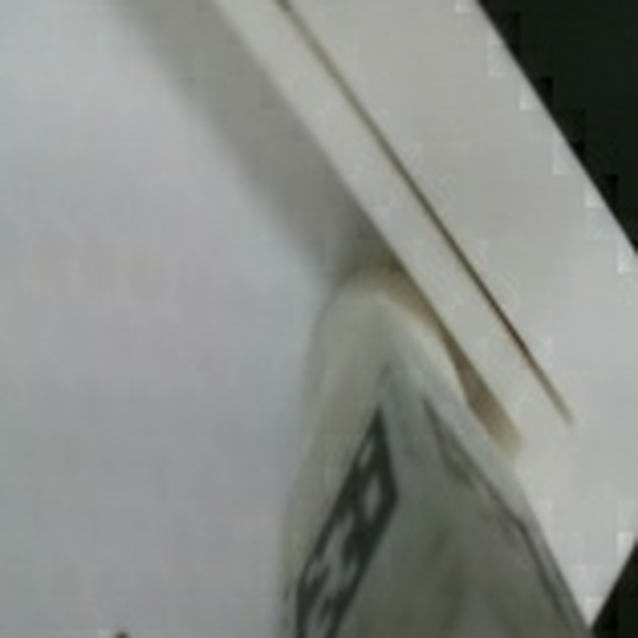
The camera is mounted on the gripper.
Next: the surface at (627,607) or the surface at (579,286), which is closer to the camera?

the surface at (579,286)

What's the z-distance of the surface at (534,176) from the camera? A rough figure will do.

about 12 centimetres

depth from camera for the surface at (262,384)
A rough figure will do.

about 15 centimetres

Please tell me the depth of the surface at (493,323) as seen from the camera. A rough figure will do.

about 12 centimetres

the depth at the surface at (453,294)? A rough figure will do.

about 12 centimetres

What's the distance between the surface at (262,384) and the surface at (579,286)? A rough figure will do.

about 7 centimetres

